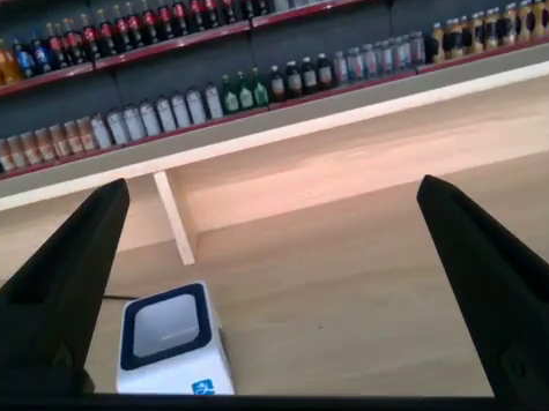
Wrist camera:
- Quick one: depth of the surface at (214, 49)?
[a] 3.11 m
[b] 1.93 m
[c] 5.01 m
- [b] 1.93 m
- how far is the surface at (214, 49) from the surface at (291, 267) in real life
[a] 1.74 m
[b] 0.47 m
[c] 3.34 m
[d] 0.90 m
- [a] 1.74 m
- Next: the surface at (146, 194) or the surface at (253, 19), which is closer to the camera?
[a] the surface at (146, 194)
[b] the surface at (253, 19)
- [a] the surface at (146, 194)
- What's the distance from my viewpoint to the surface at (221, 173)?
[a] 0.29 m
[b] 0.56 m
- [b] 0.56 m
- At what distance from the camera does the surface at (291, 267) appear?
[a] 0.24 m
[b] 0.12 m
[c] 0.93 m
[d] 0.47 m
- [d] 0.47 m
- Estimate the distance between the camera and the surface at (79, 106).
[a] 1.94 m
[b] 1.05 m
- [a] 1.94 m
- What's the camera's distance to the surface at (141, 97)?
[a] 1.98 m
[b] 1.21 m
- [a] 1.98 m
